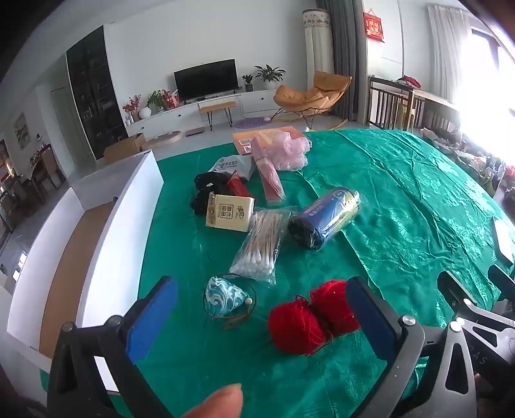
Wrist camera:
<question>To focus on the orange book @ (246, 136) instead of the tissue pack @ (230, 212), should a photographer set the lens nearer or farther?</question>
<answer>Farther</answer>
<question>Suppose the teal patterned pouch @ (225, 297) and the orange book @ (246, 136) were shifted, keeping their distances from the camera, so it looked straight through both. Which would be at the back, the teal patterned pouch @ (225, 297) or the orange book @ (246, 136)?</question>
<answer>The orange book</answer>
